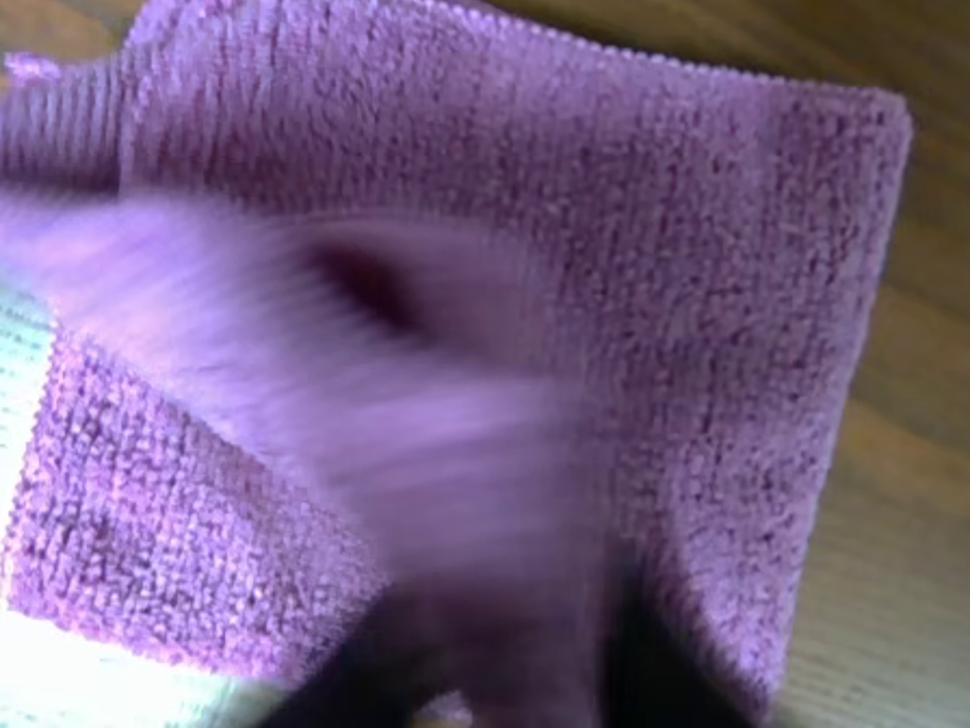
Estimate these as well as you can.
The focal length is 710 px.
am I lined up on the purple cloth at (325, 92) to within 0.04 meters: No
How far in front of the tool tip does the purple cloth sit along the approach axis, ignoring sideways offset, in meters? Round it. 0.07
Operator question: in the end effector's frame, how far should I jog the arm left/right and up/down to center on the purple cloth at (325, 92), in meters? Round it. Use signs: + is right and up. (-0.04, 0.06)
